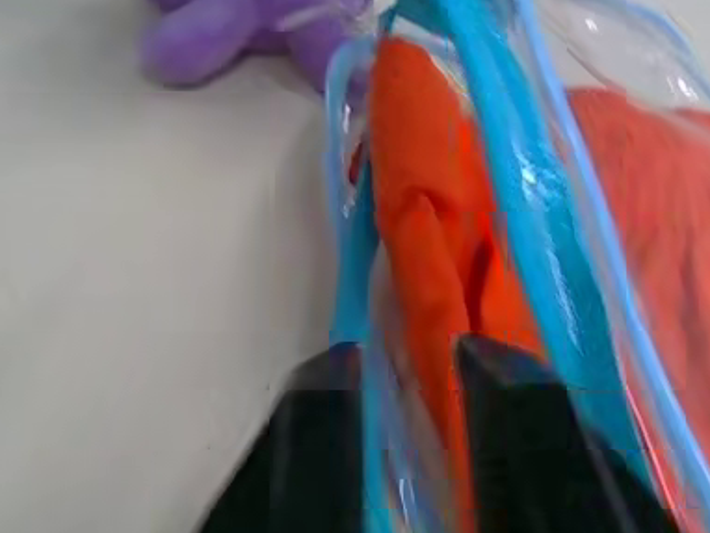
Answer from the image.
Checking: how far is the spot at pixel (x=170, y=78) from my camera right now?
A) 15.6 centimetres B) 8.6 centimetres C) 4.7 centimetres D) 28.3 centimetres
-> D
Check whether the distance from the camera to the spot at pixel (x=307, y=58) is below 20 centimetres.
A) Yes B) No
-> B
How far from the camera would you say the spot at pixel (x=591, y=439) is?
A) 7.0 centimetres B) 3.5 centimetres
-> A
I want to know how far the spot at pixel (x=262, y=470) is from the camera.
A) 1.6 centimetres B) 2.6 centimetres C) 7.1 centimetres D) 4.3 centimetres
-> C
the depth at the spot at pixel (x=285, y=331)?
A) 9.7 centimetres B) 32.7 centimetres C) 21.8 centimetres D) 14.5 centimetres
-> C
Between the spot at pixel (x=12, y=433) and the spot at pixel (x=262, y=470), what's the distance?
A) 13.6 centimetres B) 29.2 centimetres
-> A
